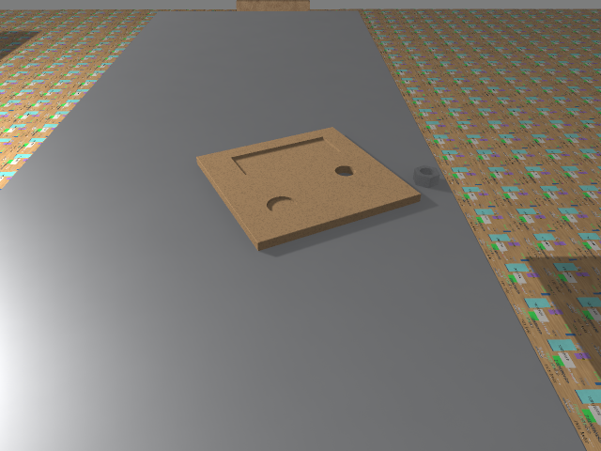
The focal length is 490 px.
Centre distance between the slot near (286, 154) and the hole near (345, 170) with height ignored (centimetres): 7.9
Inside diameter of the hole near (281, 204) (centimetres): 3.1
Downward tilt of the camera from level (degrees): 36
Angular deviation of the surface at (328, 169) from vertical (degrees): 90
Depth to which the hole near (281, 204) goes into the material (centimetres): 0.3
